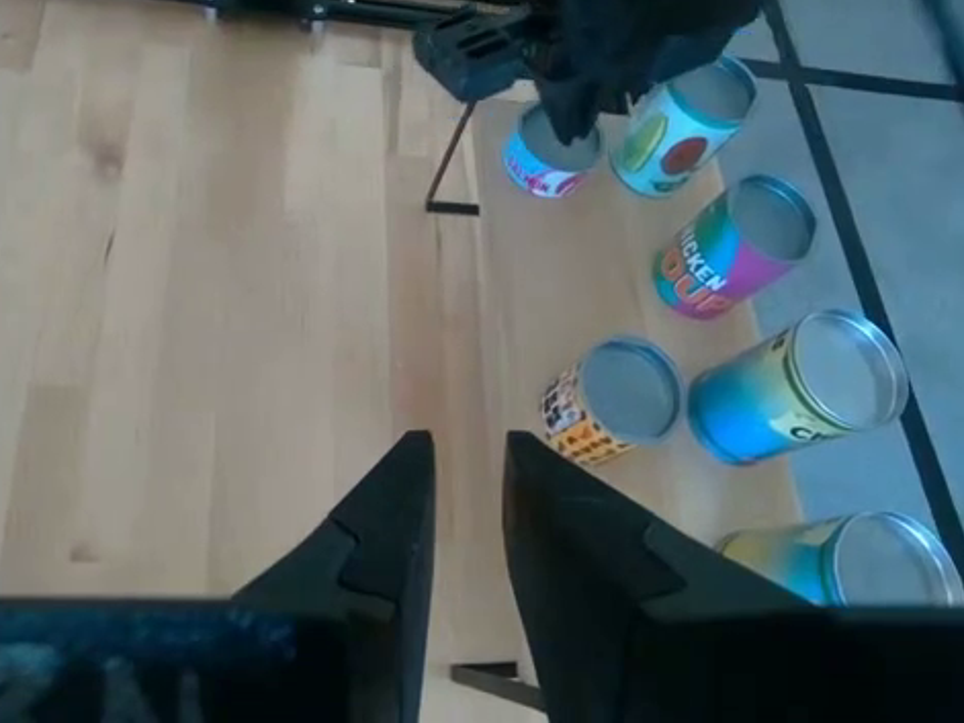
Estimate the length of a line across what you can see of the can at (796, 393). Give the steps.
Physical size: about 6.1 cm
Edges: (779, 334), (810, 442)
Size in the image = sqrt((810 - 779)^2 + (442 - 334)^2) = 112 px
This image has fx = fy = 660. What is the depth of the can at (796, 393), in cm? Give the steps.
Distance from the camera = focal length * physical size / size in the image = 660 * 6.1 / 112 = 35.9 cm
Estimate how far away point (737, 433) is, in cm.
39.7
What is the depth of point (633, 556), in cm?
6.4
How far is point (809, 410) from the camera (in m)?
0.345
